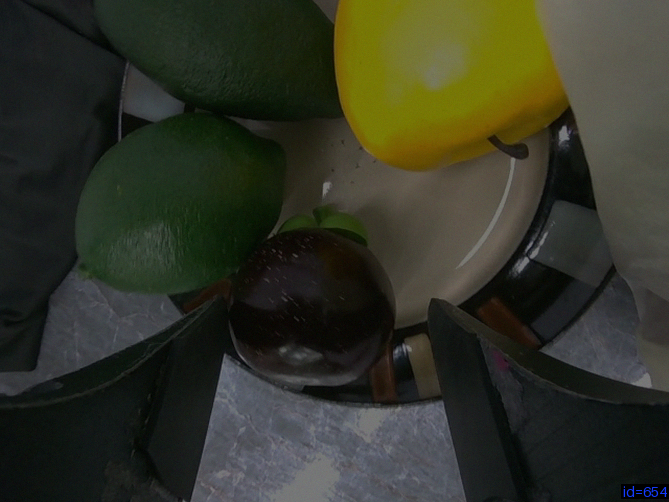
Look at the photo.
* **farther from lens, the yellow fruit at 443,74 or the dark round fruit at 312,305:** the dark round fruit
